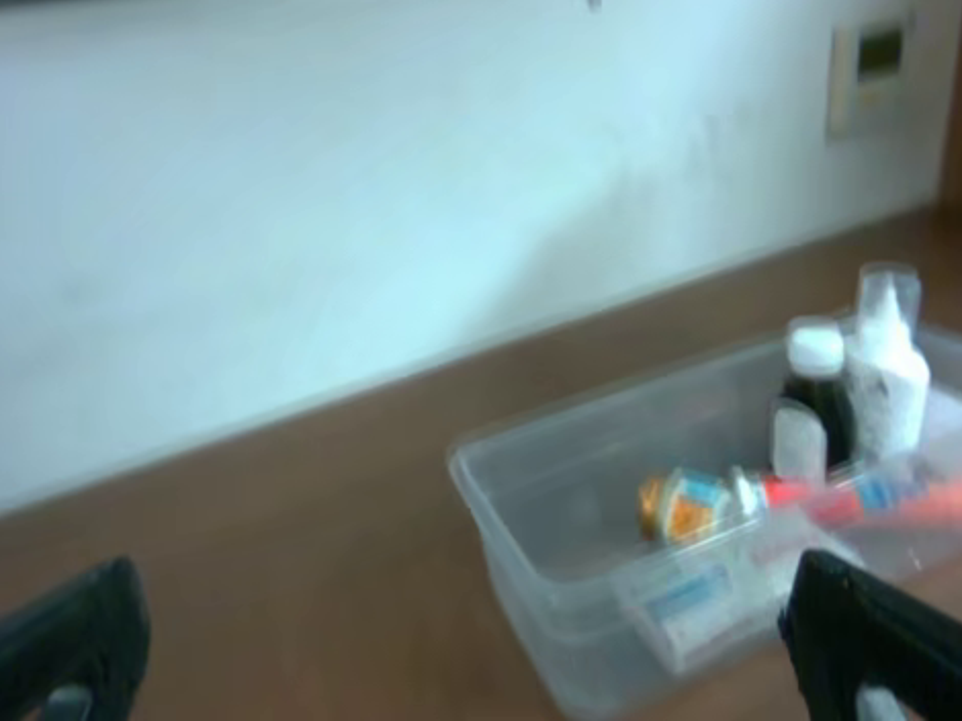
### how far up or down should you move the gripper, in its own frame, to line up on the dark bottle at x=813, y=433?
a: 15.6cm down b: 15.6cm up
a

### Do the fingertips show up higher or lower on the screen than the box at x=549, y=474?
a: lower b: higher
a

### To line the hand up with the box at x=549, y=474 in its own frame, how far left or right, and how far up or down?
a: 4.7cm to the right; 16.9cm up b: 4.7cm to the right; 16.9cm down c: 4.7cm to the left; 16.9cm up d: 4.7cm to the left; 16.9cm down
b

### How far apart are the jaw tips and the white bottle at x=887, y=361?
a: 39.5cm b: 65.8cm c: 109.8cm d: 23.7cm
a

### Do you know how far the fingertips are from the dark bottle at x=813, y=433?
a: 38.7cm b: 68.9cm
a

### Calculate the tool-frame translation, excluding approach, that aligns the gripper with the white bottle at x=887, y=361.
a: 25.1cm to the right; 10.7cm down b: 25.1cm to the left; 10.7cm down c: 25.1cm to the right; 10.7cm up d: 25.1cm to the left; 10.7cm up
a

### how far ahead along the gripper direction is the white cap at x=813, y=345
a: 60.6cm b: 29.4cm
b

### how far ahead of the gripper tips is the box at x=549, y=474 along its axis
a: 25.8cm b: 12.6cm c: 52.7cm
a

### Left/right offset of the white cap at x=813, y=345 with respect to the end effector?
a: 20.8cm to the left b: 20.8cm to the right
b

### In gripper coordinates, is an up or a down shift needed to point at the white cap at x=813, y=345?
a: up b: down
b

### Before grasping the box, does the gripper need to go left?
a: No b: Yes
a

